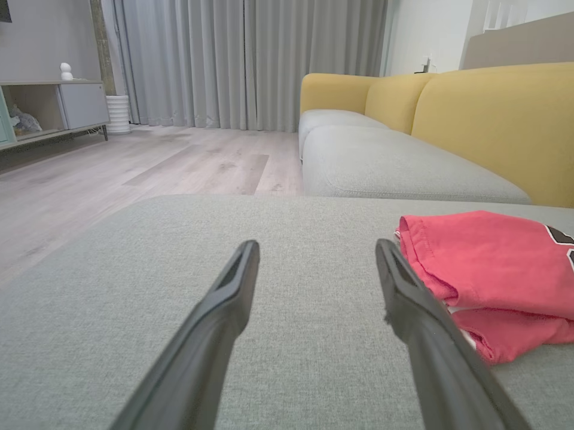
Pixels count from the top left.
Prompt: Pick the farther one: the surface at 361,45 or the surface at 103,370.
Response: It's the surface at 361,45.

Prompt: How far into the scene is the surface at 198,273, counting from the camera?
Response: Close to 28.6 cm.

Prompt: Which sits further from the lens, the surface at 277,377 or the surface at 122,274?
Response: I think the surface at 122,274.

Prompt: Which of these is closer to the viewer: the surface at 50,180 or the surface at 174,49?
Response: Closer: the surface at 50,180

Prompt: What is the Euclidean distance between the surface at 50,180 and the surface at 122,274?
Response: My estimate is 186.6 cm.

